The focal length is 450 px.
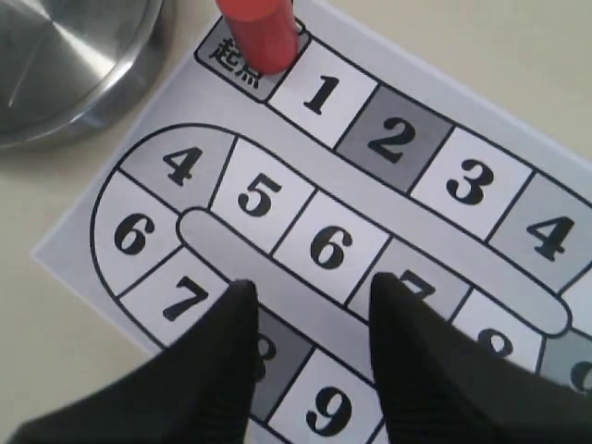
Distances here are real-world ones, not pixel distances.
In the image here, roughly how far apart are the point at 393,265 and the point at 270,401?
0.305 ft

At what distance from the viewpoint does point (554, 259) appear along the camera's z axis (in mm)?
226

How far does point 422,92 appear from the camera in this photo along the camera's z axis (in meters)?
0.247

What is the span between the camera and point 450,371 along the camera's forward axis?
70mm

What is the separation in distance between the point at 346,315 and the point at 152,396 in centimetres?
17.8

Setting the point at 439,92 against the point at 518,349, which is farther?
the point at 439,92

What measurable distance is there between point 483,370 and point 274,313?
175mm

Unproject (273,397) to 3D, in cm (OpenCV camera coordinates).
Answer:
(-1.1, 9.8, 23.1)

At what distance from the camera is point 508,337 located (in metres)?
0.223

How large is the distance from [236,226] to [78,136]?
96 millimetres

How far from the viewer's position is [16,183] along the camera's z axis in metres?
0.265

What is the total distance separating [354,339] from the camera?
23.1cm

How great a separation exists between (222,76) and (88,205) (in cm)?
10.5

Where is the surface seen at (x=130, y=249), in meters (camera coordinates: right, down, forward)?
(-0.090, 0.025, 0.251)

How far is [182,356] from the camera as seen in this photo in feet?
0.255

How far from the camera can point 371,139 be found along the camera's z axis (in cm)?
24.6

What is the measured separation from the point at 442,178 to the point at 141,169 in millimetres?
165

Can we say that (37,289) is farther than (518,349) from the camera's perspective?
Yes

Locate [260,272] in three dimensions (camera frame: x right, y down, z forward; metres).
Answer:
(-0.019, 0.036, 0.242)

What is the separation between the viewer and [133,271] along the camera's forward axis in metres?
0.249

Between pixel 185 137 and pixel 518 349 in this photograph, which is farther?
pixel 185 137
